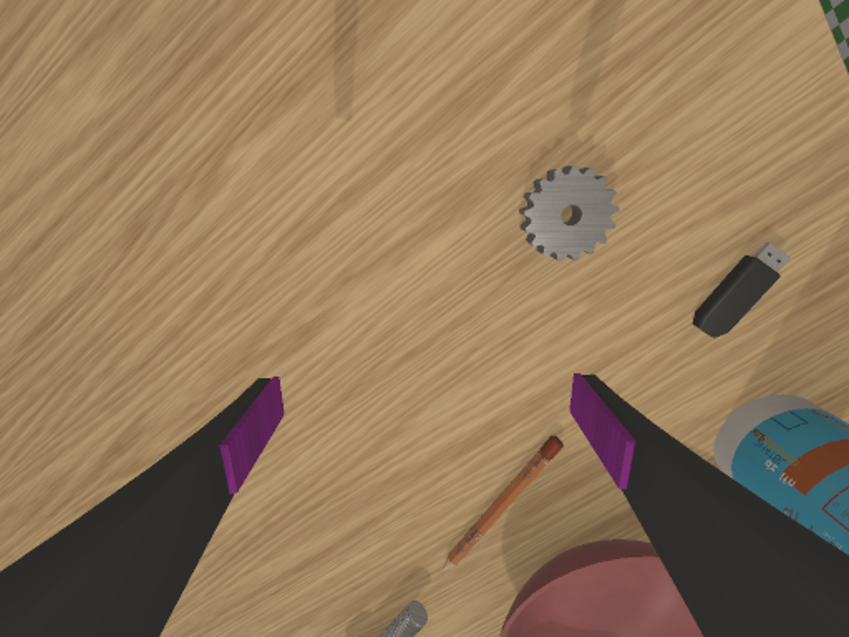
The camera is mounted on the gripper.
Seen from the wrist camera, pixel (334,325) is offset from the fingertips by 5cm left.
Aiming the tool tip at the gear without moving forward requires 7cm right and 5cm up.
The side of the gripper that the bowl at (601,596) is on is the right.
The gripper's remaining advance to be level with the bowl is 8cm.
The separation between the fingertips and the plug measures 17cm.
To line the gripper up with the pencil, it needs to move 5cm right.
